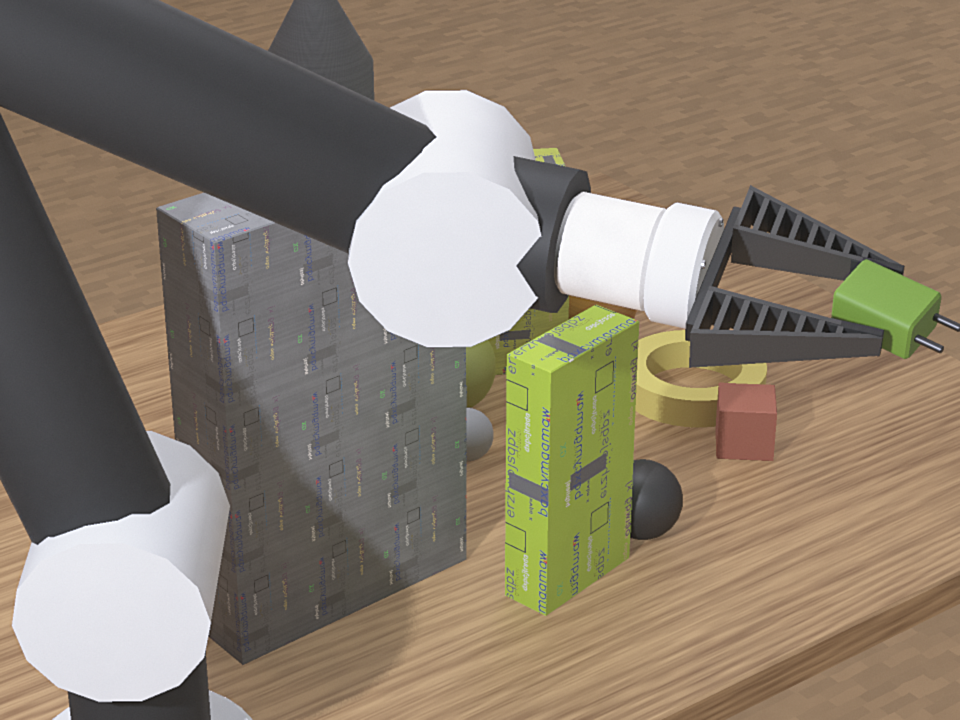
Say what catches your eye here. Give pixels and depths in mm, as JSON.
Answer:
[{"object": "plug", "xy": [891, 308], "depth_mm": 1068}]

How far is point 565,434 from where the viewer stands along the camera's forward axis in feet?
4.39

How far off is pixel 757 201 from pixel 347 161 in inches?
9.01

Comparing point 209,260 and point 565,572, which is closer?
point 209,260

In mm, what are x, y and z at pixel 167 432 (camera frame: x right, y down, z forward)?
(-240, 56, 1603)

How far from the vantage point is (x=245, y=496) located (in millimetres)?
1291

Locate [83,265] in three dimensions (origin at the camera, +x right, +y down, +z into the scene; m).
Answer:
(-0.695, -0.166, 3.660)

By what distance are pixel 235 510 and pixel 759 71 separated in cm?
335.8

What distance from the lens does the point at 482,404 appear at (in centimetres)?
164.1

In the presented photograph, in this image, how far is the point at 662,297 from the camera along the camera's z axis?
1.09 m

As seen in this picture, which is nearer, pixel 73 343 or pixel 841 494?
pixel 73 343

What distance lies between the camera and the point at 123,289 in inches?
140.93

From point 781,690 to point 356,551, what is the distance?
29.3cm

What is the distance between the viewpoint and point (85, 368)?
1.07 metres

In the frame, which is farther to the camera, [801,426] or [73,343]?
[801,426]

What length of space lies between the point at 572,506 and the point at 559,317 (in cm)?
31.8

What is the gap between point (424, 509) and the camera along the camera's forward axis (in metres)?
1.40

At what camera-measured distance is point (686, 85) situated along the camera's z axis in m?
4.41
